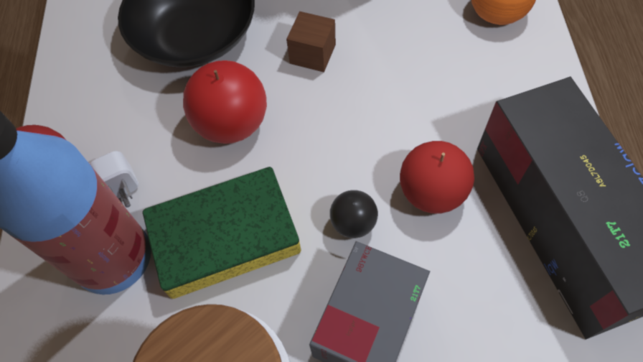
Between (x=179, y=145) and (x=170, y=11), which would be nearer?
(x=179, y=145)

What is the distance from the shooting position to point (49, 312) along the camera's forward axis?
463mm

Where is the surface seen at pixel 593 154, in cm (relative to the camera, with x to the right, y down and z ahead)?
(20.1, -1.9, 42.5)

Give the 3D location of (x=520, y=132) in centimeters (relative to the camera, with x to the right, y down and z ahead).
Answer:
(15.2, -3.7, 43.6)

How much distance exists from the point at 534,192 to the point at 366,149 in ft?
0.50

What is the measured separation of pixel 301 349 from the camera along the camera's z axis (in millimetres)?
442

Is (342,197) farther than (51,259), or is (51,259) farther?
(342,197)

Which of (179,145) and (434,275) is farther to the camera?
(179,145)

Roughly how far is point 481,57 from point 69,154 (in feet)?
1.28

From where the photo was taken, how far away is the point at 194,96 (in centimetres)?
48.1

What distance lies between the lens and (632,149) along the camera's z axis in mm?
1395

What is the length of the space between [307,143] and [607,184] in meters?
0.25

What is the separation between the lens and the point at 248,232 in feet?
1.50

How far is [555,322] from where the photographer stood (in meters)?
0.44

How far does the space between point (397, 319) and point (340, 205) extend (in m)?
0.10

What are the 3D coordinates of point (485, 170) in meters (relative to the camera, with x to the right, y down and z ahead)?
(0.145, -0.009, 0.507)

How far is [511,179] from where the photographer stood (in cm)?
47.0

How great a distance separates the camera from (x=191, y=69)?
0.57 m

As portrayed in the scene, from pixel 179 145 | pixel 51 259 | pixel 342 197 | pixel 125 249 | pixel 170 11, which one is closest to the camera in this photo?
pixel 51 259

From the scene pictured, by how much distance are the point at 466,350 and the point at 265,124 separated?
0.26 meters

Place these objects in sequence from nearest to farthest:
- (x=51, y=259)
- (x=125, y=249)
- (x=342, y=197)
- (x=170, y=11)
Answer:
(x=51, y=259)
(x=125, y=249)
(x=342, y=197)
(x=170, y=11)

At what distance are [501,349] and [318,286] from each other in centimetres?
14.9

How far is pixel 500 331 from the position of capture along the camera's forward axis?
443 mm
